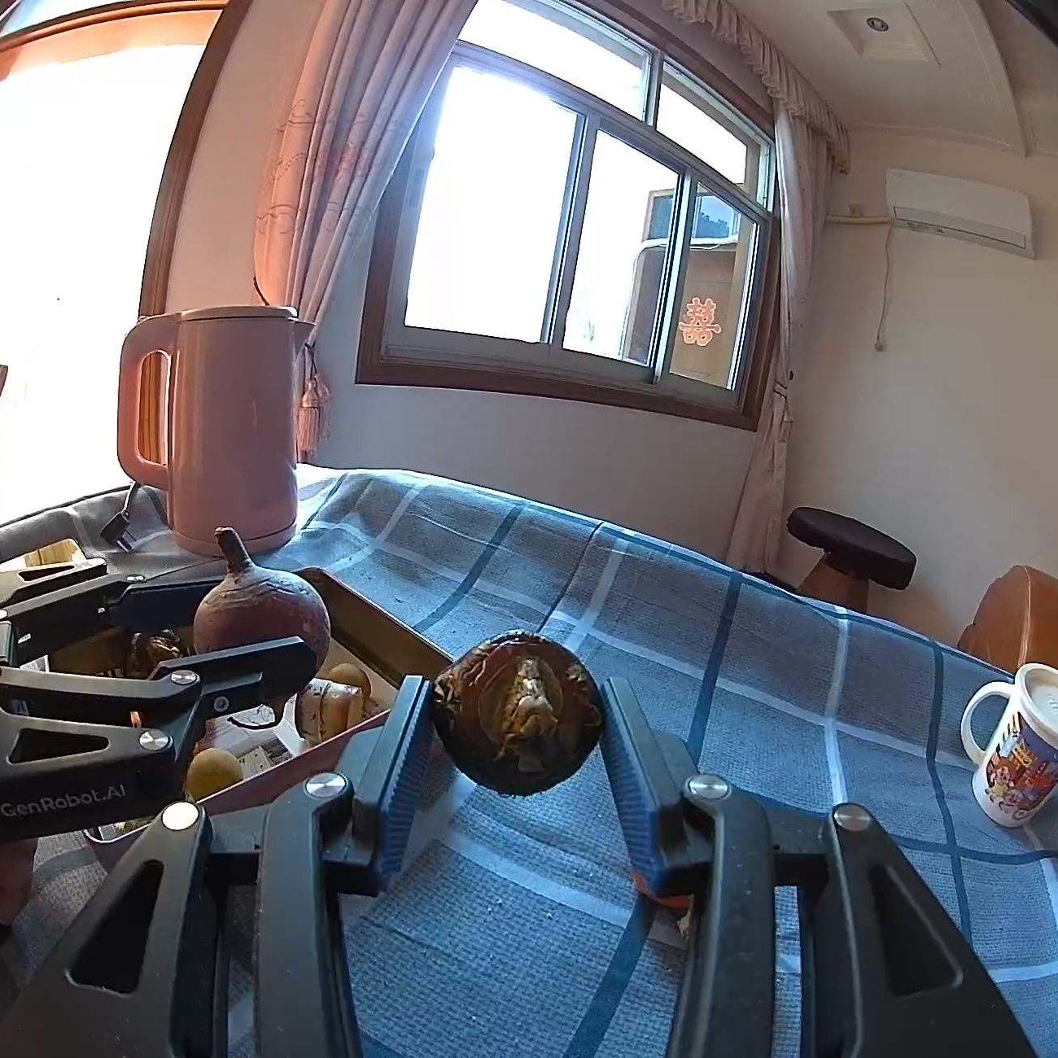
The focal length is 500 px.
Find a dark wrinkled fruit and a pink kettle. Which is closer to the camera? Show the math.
Dark wrinkled fruit: pixel (517, 706), depth ≈ 10.4 cm
Pink kettle: pixel (228, 472), depth ≈ 39.5 cm
Compare the depths: 10.4 < 39.5
Closer to the camera: dark wrinkled fruit
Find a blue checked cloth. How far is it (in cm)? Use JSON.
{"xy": [513, 934], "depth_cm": 15.8}
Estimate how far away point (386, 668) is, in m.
0.298
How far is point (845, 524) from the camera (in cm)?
178.0
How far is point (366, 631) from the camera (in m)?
0.302
